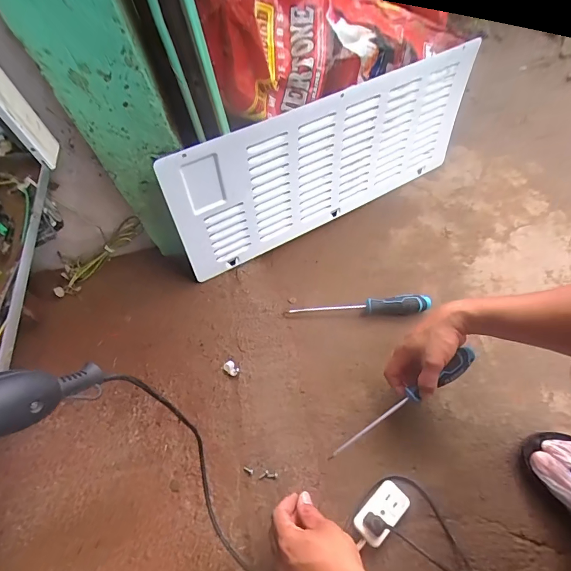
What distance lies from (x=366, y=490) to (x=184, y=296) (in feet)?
1.426

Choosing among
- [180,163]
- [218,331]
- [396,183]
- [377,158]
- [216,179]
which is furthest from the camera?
[396,183]

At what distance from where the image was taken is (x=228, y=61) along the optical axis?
48.6 cm

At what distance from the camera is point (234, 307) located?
0.678 metres

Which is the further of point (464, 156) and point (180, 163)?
point (464, 156)

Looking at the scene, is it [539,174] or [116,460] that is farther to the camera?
[539,174]

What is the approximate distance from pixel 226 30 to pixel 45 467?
0.668 meters

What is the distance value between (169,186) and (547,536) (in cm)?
71.0

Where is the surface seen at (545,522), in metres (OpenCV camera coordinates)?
(0.363, 0.331, 0.529)

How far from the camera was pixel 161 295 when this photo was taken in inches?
27.65

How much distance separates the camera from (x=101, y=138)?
484 mm

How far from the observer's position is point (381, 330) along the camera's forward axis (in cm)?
67.9

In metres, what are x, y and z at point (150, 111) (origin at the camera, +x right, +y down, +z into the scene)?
(-0.165, -0.213, 0.464)

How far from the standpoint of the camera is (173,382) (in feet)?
2.042

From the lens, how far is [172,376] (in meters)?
0.627

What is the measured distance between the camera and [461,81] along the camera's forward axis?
723mm

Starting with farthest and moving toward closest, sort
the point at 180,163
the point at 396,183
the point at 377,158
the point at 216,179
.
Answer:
1. the point at 396,183
2. the point at 377,158
3. the point at 216,179
4. the point at 180,163

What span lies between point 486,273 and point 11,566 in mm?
893

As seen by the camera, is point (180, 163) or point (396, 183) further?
point (396, 183)

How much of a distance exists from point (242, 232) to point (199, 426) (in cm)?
32.8

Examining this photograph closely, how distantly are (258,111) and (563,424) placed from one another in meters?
0.676

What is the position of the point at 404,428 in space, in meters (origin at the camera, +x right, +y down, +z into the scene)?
(0.188, 0.225, 0.598)

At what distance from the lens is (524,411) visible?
1.991 feet
